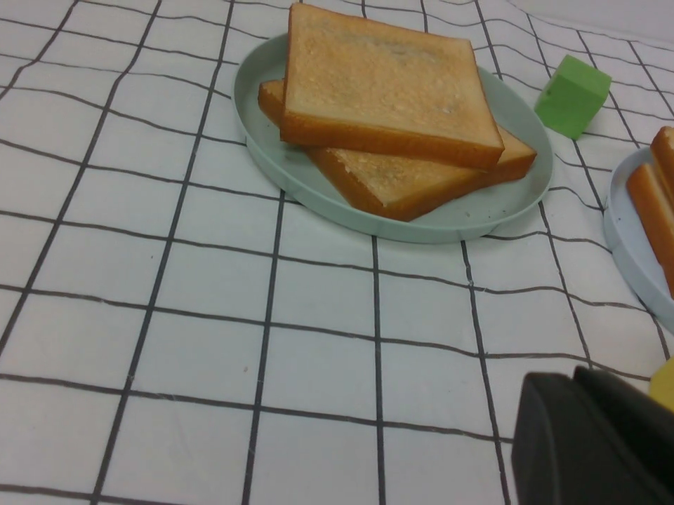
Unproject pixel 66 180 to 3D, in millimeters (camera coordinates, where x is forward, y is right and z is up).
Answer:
(291, -125, 33)

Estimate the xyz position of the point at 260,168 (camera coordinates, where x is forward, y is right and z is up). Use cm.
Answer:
(33.1, -4.0, 4.4)

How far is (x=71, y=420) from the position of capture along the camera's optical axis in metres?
0.216

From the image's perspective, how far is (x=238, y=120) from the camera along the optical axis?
0.323m

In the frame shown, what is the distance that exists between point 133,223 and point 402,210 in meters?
0.127

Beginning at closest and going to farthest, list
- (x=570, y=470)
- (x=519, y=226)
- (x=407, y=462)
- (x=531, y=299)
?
(x=570, y=470), (x=407, y=462), (x=531, y=299), (x=519, y=226)

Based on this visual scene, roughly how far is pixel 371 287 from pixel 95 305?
119 millimetres

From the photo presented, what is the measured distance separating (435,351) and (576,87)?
22.2cm

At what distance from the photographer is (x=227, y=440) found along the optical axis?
22.5 centimetres

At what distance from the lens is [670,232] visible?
34.5 centimetres

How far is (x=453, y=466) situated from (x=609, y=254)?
0.543 ft

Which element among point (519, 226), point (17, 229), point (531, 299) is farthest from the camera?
point (519, 226)

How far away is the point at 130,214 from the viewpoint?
0.287 metres

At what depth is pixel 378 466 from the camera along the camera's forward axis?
23.2 cm

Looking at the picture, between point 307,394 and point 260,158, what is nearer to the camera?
point 307,394

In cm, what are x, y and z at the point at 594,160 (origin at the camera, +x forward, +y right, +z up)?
(41.3, 16.5, 5.9)

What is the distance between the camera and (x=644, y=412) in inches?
3.78

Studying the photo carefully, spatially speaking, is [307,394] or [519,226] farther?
[519,226]

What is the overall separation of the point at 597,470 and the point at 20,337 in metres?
0.214

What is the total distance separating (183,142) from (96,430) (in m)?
0.164

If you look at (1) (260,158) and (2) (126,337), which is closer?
(2) (126,337)

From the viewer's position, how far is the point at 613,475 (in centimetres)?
7.9

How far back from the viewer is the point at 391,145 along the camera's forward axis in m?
0.327
